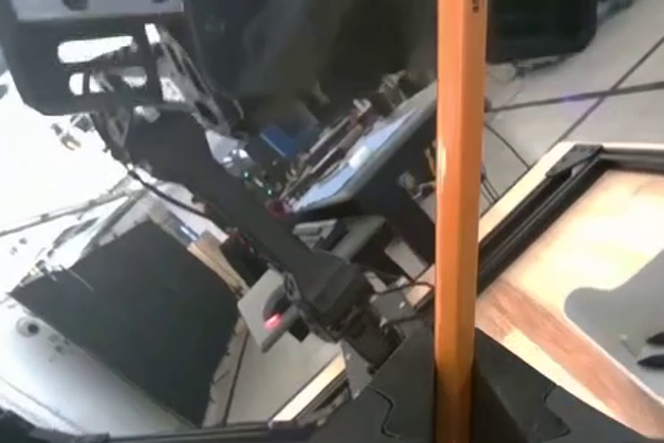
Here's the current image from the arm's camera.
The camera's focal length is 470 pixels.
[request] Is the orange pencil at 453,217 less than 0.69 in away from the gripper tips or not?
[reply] nope
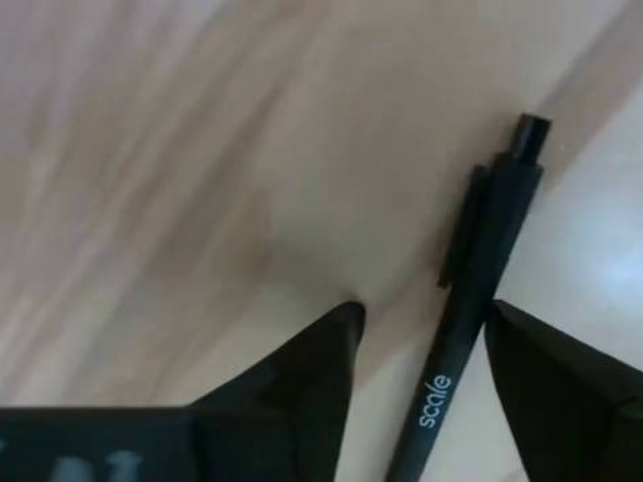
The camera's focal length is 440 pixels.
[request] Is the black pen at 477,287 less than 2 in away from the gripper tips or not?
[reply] yep
